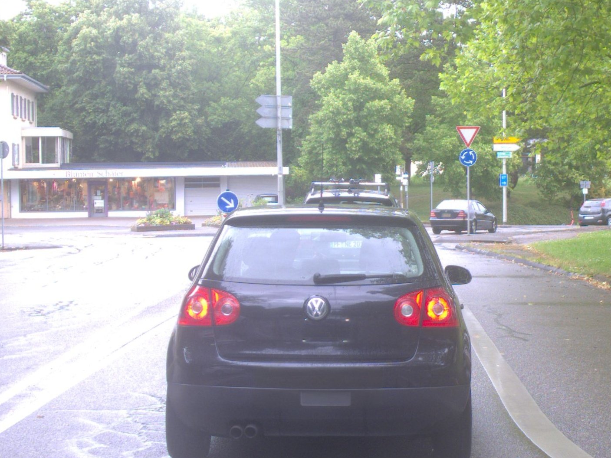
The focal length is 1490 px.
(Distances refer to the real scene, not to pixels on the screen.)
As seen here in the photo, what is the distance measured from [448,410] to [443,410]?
0.16 feet

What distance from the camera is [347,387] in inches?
304

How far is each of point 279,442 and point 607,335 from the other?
10.0 metres

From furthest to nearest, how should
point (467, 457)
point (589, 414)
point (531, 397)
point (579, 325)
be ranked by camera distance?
1. point (579, 325)
2. point (531, 397)
3. point (589, 414)
4. point (467, 457)

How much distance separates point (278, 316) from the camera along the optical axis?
7.80 meters

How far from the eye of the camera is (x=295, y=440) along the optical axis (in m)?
7.73

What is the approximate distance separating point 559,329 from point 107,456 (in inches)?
391

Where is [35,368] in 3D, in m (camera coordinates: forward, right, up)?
(13.40, -2.42, -1.24)

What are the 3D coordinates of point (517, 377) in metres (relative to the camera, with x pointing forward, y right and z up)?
(12.85, 1.84, -1.28)

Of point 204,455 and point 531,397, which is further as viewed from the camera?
point 531,397

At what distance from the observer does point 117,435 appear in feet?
31.8

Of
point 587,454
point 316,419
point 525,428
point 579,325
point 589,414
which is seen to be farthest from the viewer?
point 579,325

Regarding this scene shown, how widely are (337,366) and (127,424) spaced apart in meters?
2.86

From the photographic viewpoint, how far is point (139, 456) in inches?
349

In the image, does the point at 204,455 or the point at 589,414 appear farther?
the point at 589,414

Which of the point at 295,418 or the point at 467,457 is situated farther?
the point at 467,457

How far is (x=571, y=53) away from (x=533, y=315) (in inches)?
443

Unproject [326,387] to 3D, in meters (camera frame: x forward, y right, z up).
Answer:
(7.74, 0.11, -0.82)

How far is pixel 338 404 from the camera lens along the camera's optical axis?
7.71 metres

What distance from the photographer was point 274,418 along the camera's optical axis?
7769mm

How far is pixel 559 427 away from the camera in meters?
10.0

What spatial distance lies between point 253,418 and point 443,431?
997 millimetres

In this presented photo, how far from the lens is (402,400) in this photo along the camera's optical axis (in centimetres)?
774
